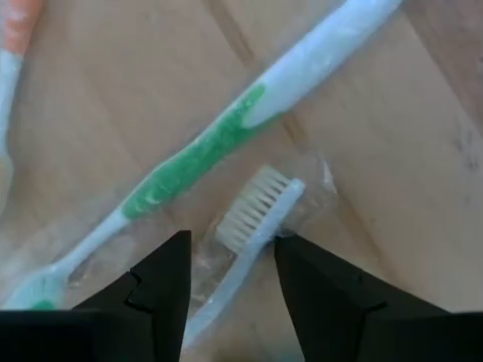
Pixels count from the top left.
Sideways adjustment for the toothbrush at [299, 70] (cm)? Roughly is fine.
Close to 2 centimetres right.
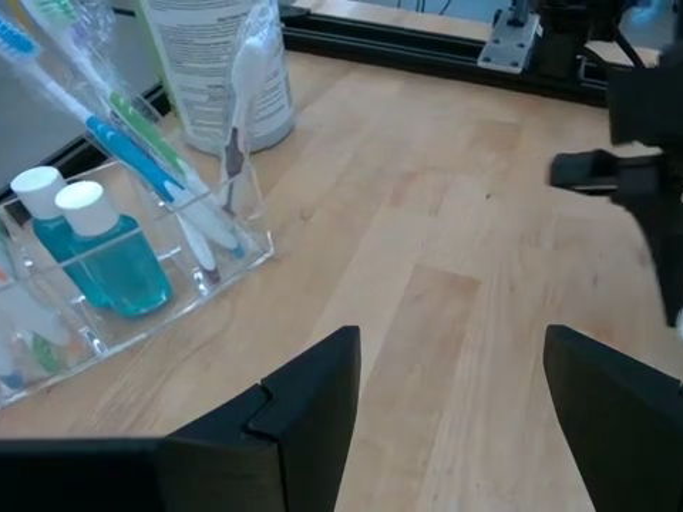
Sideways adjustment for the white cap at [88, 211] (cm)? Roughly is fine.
Close to 17 centimetres left.
